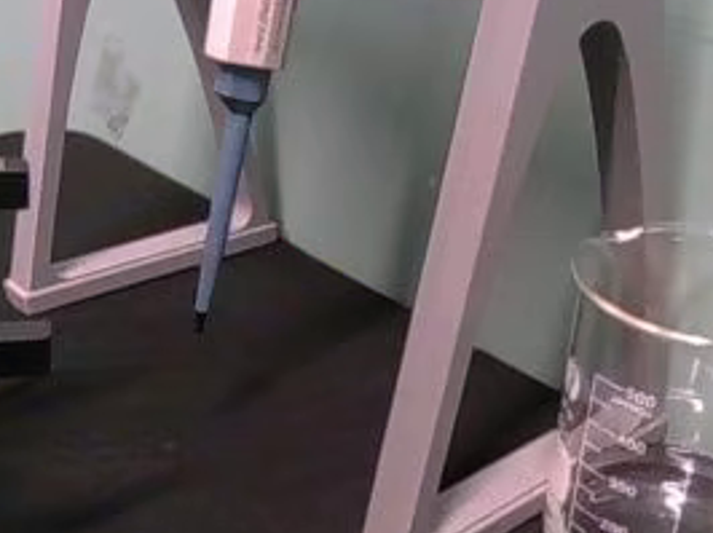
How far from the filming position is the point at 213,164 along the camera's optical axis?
2.329 feet

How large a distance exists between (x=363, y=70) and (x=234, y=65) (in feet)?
0.600

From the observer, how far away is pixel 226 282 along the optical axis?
602 mm

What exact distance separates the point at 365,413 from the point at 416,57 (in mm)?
178

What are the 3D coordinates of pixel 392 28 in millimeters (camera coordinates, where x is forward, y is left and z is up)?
(540, -18, 117)

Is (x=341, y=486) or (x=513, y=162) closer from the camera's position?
(x=513, y=162)

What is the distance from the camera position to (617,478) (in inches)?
13.60

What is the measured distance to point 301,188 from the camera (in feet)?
2.077

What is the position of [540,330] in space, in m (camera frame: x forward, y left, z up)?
(0.511, -0.089, -0.032)

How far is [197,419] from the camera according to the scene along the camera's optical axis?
1.551 feet

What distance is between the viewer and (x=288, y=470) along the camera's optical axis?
0.440 metres

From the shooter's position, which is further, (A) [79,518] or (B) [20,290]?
(B) [20,290]

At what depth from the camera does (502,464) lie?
1.388 ft

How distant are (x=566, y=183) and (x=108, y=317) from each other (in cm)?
24.7

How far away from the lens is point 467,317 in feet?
1.131

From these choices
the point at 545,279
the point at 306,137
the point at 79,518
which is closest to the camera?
the point at 79,518

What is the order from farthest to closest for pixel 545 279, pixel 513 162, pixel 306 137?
pixel 306 137, pixel 545 279, pixel 513 162

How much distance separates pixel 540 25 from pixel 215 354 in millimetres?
269

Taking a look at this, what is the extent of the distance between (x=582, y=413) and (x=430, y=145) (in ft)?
0.729

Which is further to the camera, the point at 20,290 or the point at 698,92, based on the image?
the point at 20,290

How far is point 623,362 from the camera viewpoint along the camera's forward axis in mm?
329

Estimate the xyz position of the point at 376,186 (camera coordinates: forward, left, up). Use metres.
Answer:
(0.580, -0.011, 0.042)
